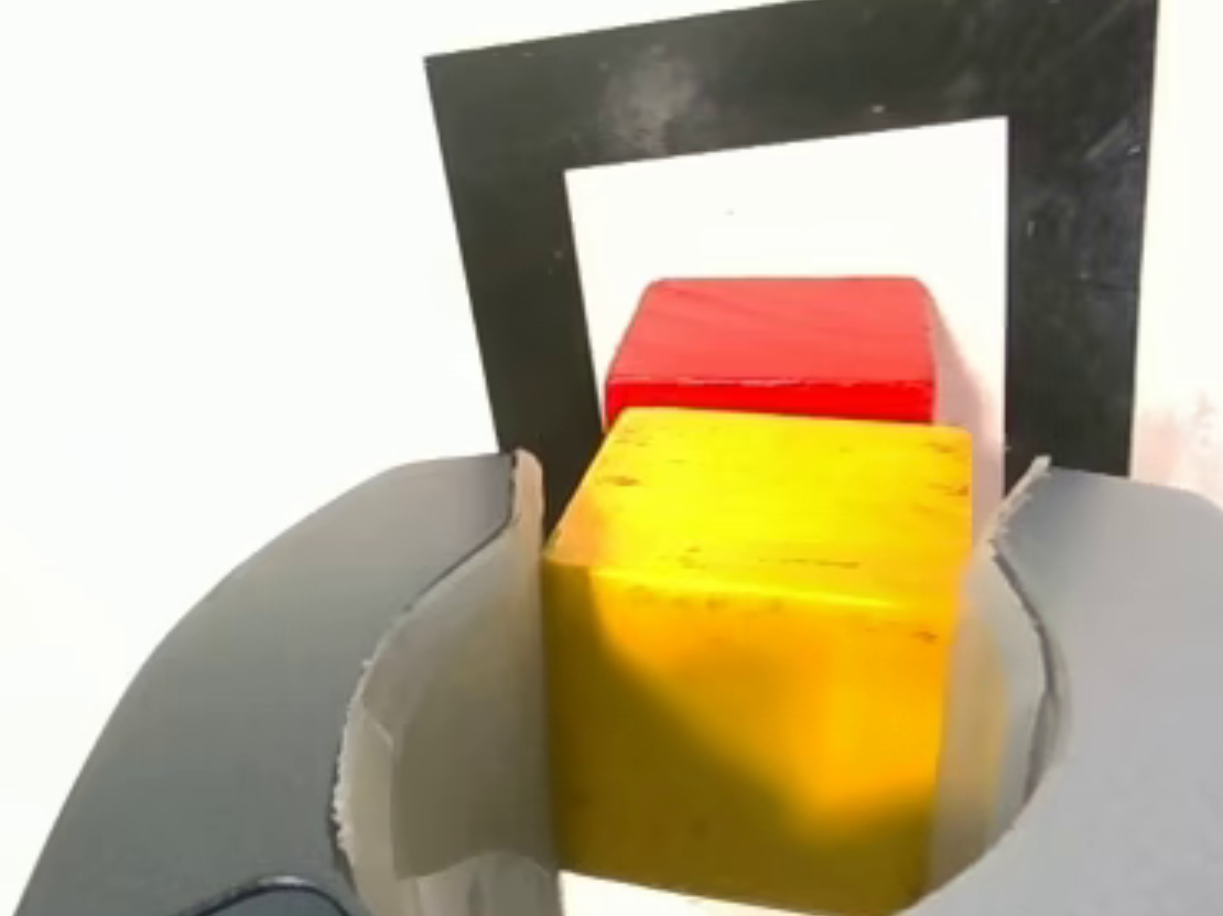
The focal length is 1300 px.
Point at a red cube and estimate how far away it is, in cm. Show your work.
Pixel: (771, 352)
Opposite edges: (616, 348), (937, 348)
Size in pixels = 937 - 616 = 321 px
True size: about 4.0 cm
Depth = focal length * true size / size in pixels = 1300 * 4.0 / 321 = 16.2 cm
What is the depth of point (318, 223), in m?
0.200
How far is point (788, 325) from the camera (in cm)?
17.0
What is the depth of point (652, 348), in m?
0.167
